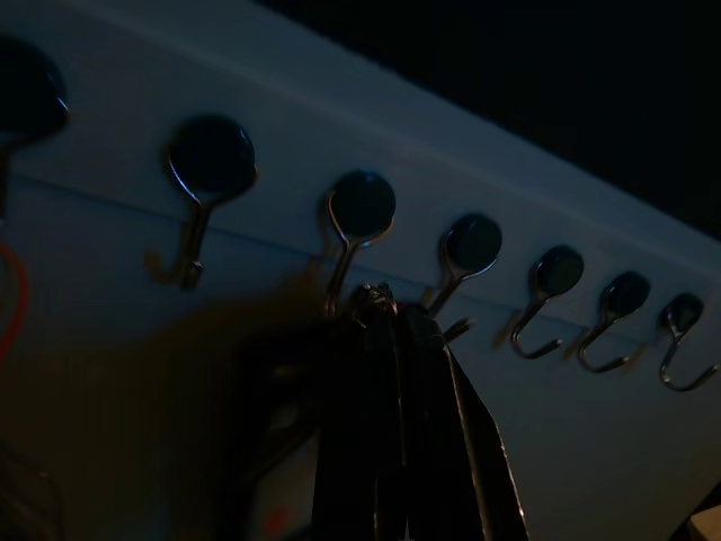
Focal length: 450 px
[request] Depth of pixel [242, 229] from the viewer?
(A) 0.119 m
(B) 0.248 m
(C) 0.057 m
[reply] A
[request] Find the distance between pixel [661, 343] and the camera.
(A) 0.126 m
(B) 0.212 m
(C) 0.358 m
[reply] B
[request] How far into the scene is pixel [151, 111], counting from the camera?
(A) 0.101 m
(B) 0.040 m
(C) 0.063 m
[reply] A
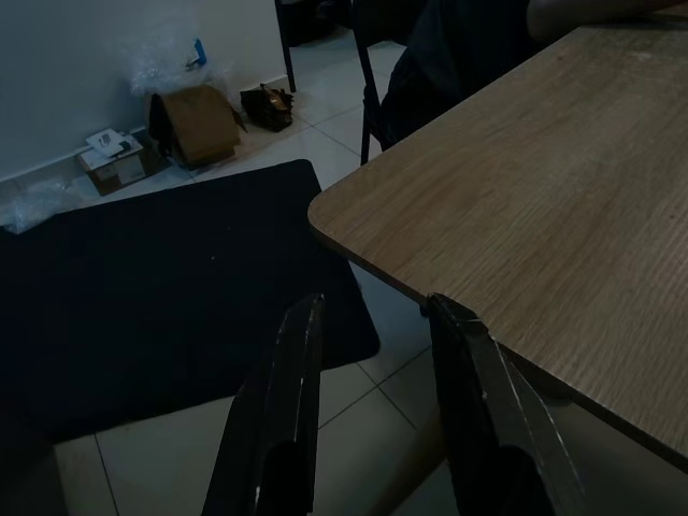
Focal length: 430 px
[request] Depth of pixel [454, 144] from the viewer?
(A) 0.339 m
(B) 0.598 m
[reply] A
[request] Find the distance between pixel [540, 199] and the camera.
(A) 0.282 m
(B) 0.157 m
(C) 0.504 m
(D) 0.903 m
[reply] A
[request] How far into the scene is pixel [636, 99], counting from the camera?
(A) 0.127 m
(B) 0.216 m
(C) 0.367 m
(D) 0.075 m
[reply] C
